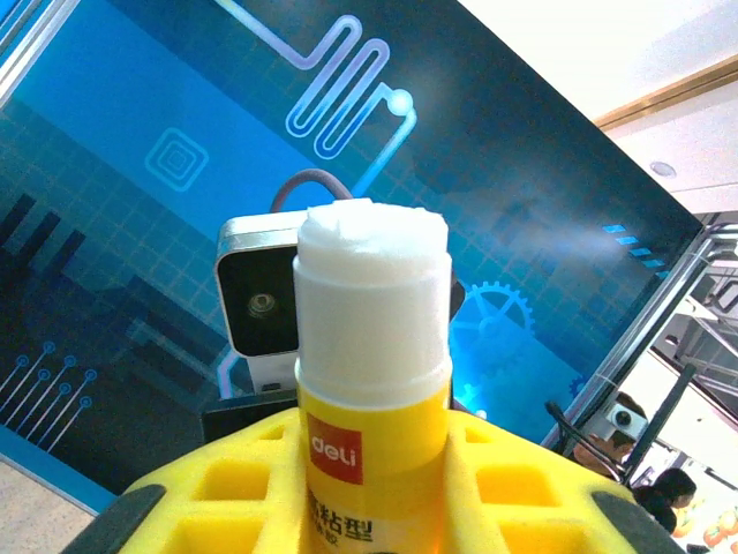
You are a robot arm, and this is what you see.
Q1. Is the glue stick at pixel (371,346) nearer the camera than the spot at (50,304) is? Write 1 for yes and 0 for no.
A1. 1

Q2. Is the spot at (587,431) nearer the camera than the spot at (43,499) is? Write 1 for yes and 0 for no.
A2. 0

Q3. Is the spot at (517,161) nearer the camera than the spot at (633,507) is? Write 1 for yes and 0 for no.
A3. 0

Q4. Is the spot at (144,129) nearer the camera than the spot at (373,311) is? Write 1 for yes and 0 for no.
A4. 0

